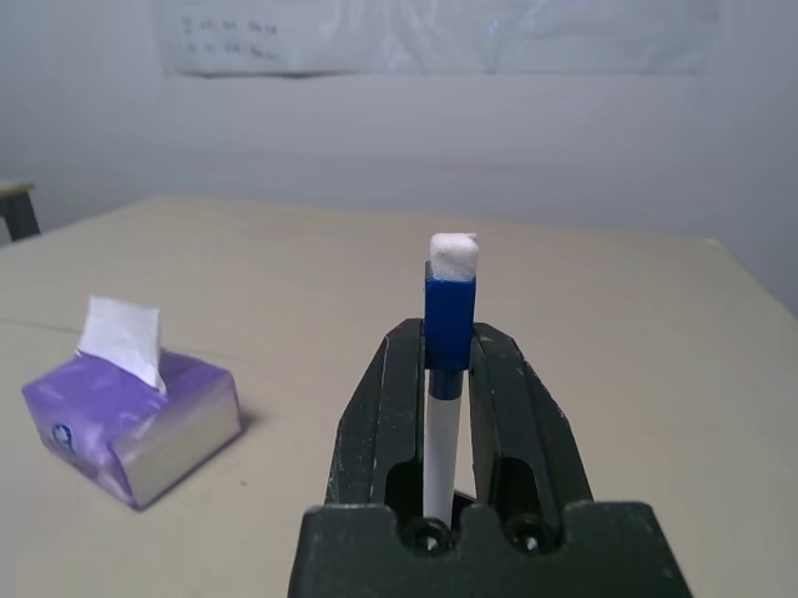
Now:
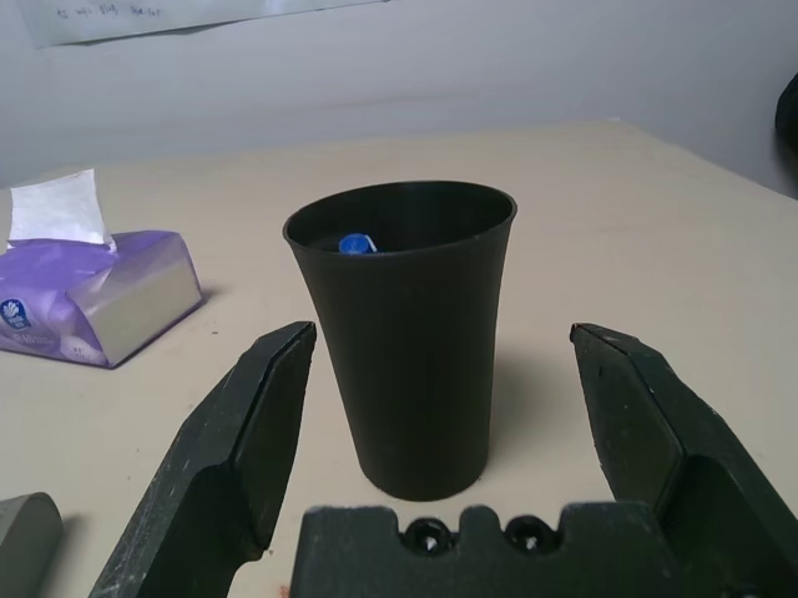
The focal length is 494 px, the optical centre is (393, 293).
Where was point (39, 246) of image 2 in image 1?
[101, 363]
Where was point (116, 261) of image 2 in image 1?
[163, 405]
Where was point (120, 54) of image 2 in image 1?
[234, 87]
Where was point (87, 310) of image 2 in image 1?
[125, 458]
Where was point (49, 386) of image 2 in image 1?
[78, 519]
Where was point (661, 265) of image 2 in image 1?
[730, 510]
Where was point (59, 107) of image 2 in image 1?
[173, 127]
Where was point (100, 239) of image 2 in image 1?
[153, 376]
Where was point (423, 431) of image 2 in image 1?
out of view
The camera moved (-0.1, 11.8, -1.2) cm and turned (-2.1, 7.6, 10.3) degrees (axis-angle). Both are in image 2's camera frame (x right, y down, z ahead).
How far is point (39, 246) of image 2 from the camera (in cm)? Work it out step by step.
Match in image 1: (101, 363)
Lens distortion: small
With the camera's turn undone = (101, 363) rotated by (2.1, -7.6, -10.3) degrees = (25, 412)
Parallax in y = 412 - 246 = 166 px
Pixels from centre = 412 - 293 = 119 px
Depth = (focal length * move down - pixels from centre * move ahead) / parallax = (494 * 11.8 - 119 * (-1.2)) / 166 = (5829.2 - (-142.8)) / 166 = 5972 / 166 = 36.0 cm
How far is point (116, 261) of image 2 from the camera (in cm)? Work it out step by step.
Match in image 1: (163, 405)
Lens distortion: small
With the camera's turn undone = (163, 405) rotated by (2.1, -7.6, -10.3) degrees = (105, 441)
Parallax in y = 441 - 261 = 180 px
Pixels from centre = 441 - 293 = 148 px
Depth = (focal length * move down - pixels from centre * move ahead) / parallax = (494 * 11.8 - 148 * (-1.2)) / 180 = (5829.2 - (-177.6)) / 180 = 6006.8 / 180 = 33.4 cm
